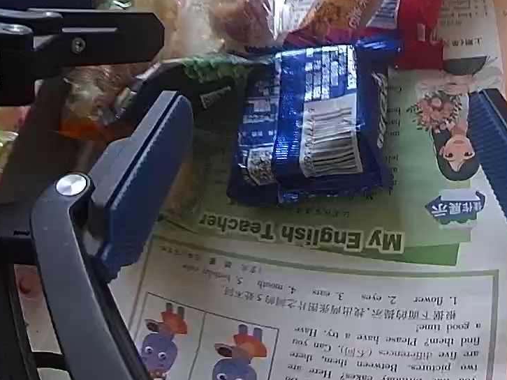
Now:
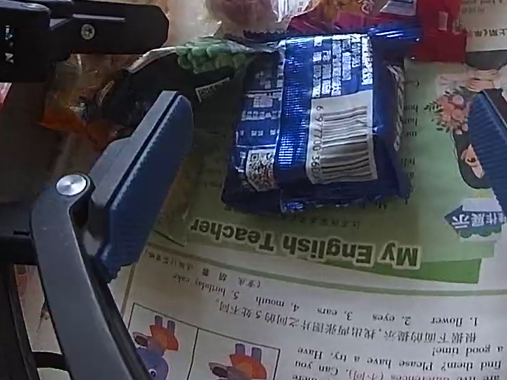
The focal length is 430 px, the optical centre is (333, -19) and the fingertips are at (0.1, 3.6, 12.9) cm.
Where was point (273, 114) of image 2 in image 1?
[271, 117]
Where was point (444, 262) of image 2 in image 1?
[425, 247]
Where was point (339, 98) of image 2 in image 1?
[328, 101]
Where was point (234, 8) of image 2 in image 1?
[235, 27]
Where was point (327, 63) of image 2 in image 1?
[318, 71]
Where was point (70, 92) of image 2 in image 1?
[87, 102]
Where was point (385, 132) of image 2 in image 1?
[368, 130]
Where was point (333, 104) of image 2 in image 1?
[322, 107]
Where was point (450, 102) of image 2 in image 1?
[429, 104]
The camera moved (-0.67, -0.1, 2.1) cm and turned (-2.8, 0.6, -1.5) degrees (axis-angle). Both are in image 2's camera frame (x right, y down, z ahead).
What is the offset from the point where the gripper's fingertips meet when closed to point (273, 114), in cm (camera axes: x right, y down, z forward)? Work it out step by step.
Same point in image 1: (271, 117)
Lens distortion: too large to triangulate
Estimated depth ≈ 13.9 cm
Right of the camera ≈ -2.0 cm
Down from the camera ≈ 4.5 cm
From the fingertips = (right, down, depth) - fingertips = (-2.0, 4.5, 13.9) - (0.1, 3.6, 12.9) = (-2.1, 0.9, 1.0) cm
If I closed now, would that point be between the fingertips? maybe
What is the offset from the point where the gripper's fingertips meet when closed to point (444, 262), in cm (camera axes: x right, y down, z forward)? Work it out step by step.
Same point in image 1: (425, 247)
Lens distortion: too large to triangulate
Estimated depth ≈ 11.1 cm
Right of the camera ≈ 3.5 cm
Down from the camera ≈ 8.9 cm
From the fingertips = (right, down, depth) - fingertips = (3.5, 8.9, 11.1) - (0.1, 3.6, 12.9) = (3.4, 5.3, -1.8) cm
If I closed now, would that point be between the fingertips? no
